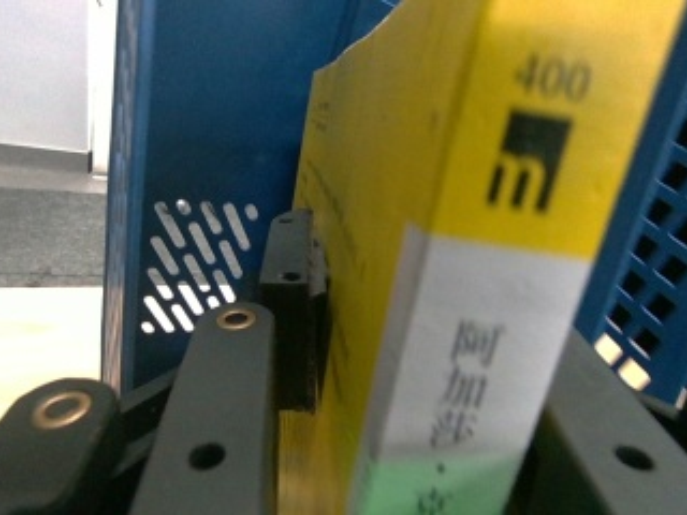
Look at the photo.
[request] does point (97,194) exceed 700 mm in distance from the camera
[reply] Yep.
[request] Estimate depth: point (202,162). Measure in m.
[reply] Close to 0.203 m.
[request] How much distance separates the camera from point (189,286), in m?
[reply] Looks like 0.240 m.
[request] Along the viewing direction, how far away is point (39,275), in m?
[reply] I'd say 1.091 m.
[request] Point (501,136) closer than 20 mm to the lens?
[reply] Nope.
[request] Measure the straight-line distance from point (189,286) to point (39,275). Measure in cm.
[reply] ~107.2 cm
